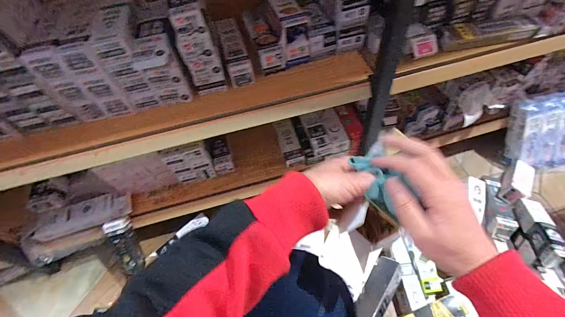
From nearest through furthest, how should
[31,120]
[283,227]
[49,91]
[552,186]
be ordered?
[283,227], [49,91], [31,120], [552,186]

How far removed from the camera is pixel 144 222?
0.723m

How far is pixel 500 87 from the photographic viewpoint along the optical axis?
0.696m

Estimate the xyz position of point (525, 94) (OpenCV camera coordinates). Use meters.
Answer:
(0.669, -0.176, 0.749)

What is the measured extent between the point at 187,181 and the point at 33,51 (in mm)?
415

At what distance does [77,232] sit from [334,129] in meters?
0.677

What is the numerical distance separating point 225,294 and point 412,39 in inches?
21.54

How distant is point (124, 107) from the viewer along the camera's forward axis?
52.3 cm

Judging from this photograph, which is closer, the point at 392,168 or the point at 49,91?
the point at 392,168

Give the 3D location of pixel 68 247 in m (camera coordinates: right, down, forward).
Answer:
(-0.513, 0.215, 0.699)

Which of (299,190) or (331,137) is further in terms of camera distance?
(331,137)

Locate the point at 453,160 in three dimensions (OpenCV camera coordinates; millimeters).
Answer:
(519, 7, 835)

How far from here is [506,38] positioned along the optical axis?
54.6 centimetres

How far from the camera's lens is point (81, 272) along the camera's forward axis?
2.703ft

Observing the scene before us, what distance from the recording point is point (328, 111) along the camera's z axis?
73.3cm

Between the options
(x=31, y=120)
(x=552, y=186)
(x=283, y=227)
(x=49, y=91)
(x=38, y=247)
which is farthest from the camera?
(x=552, y=186)

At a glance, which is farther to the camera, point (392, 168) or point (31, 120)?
point (31, 120)

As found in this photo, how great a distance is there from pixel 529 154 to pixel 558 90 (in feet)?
0.671

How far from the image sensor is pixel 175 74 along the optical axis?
1.594 feet

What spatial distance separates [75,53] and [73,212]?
0.438 metres

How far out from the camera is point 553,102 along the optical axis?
715mm

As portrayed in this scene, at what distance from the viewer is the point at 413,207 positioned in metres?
0.265

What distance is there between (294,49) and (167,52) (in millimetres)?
228
